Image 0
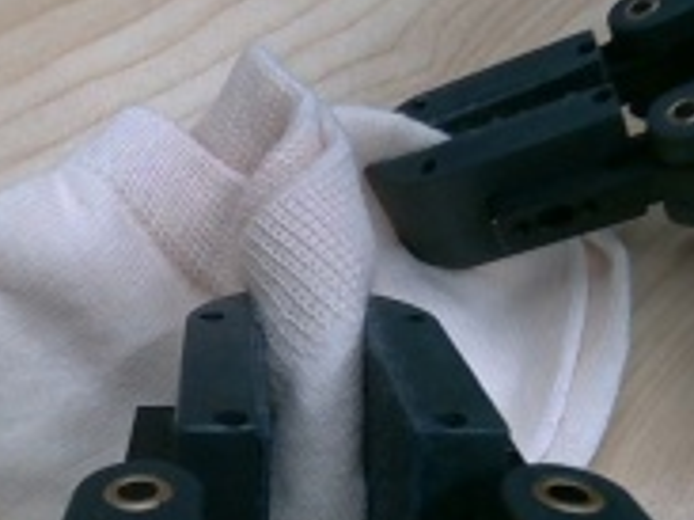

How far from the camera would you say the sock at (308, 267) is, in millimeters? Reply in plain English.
The distance from the camera to the sock at (308, 267) comes out to 89 mm.
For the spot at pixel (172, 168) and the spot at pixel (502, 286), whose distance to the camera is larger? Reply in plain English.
Looking at the spot at pixel (172, 168) and the spot at pixel (502, 286), the one further back is the spot at pixel (502, 286).
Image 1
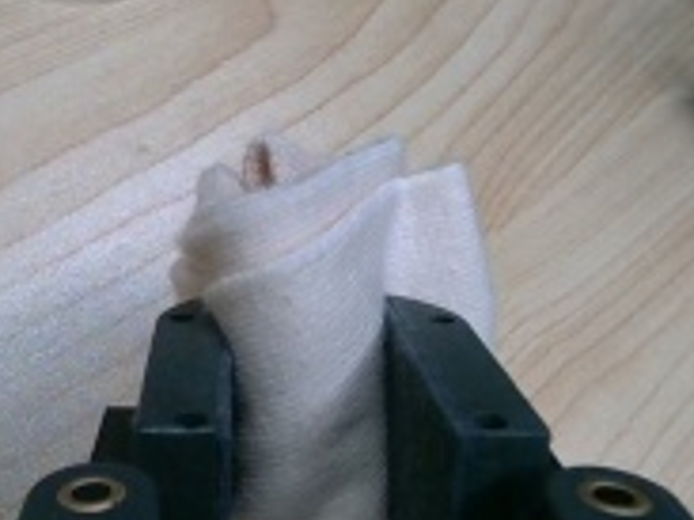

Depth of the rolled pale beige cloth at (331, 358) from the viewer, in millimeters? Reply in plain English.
The distance between the lens and the rolled pale beige cloth at (331, 358) is 93 mm.
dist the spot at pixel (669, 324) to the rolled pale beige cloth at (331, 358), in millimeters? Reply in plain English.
The distance of the spot at pixel (669, 324) from the rolled pale beige cloth at (331, 358) is about 132 mm.
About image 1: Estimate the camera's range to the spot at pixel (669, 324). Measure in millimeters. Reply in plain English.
Measured from the camera, the spot at pixel (669, 324) is 202 mm away.
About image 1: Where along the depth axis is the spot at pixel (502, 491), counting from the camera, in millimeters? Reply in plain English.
The depth of the spot at pixel (502, 491) is 76 mm.
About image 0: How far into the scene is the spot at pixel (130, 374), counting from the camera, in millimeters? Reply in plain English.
The image puts the spot at pixel (130, 374) at a depth of 91 mm.
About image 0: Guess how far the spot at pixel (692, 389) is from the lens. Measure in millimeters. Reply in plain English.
The depth of the spot at pixel (692, 389) is 159 mm.
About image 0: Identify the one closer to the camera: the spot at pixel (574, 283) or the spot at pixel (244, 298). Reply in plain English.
Depth-wise, of the spot at pixel (574, 283) and the spot at pixel (244, 298), the nearer is the spot at pixel (244, 298).
